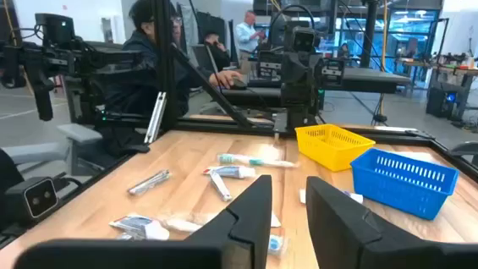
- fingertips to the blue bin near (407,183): 0.365 metres
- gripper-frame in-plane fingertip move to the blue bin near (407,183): right by 0.197 metres / down by 0.153 metres
